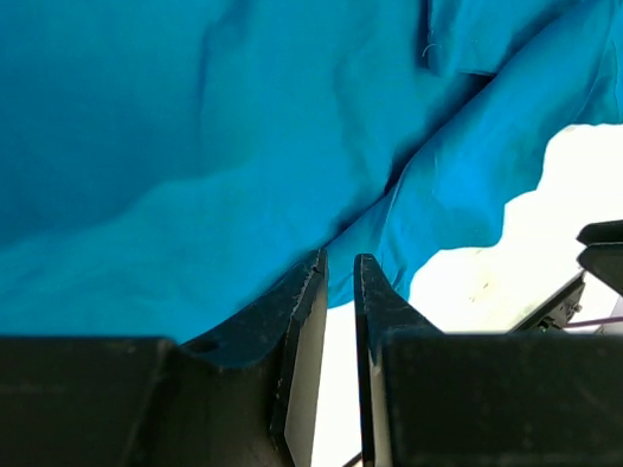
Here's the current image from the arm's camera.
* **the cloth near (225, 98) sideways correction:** Left by 4cm.
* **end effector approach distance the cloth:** 5cm.
